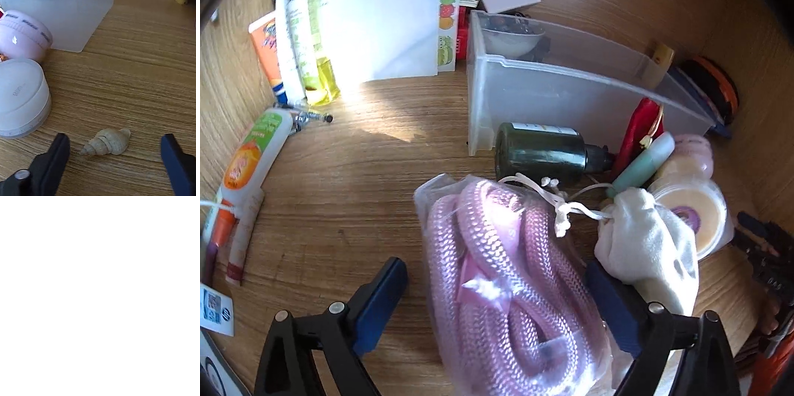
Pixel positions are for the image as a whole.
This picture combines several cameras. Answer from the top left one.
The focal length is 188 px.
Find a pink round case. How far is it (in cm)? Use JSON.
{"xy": [21, 37], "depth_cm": 13.8}
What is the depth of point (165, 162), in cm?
10.1
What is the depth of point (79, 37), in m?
0.189
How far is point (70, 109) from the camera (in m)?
0.151
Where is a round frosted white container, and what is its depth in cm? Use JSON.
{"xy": [12, 97], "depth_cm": 11.9}
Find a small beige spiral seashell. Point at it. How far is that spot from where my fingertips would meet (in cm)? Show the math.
Where the fingertips would meet: at (115, 142), depth ~ 12.9 cm
Small beige spiral seashell: at (106, 141), depth ~ 12.3 cm
Ahead = object depth - fingertip depth = 12.3 - 12.9 = -0.6 cm
Right of the fingertips ~ -0.6 cm
Down from the fingertips ~ -0.2 cm
Total distance = sqrt(ahead**2 + right**2 + down**2) = sqrt((-0.6)**2 + (-0.6)**2 + (-0.2)**2) = 0.9 cm
